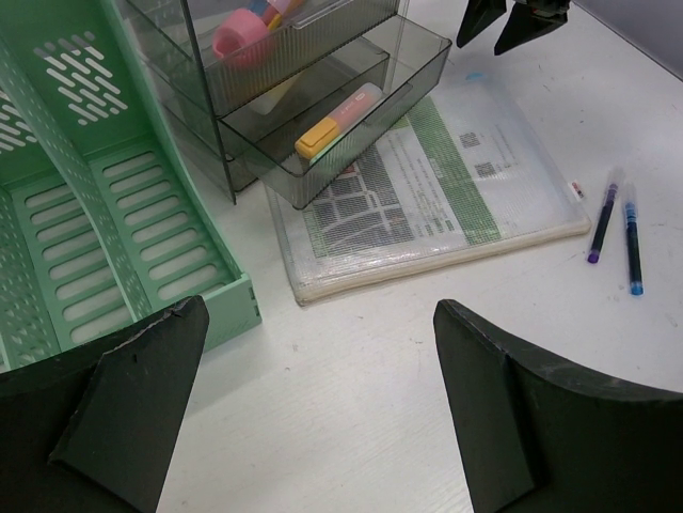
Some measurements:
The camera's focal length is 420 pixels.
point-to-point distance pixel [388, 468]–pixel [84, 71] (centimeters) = 43.2
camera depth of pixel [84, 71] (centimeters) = 37.5
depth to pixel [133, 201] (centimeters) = 43.3
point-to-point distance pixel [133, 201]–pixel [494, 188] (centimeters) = 39.0
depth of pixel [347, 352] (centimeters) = 37.1
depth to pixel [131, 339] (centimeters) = 10.1
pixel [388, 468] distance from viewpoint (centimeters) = 32.8
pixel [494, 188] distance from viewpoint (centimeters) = 46.8
